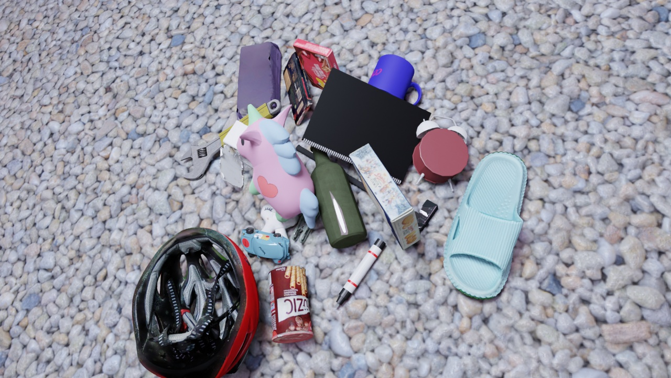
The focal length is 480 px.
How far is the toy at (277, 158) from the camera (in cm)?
86.0
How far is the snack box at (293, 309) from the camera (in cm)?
84.5
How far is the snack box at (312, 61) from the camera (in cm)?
100.8
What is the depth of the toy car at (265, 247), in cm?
91.4
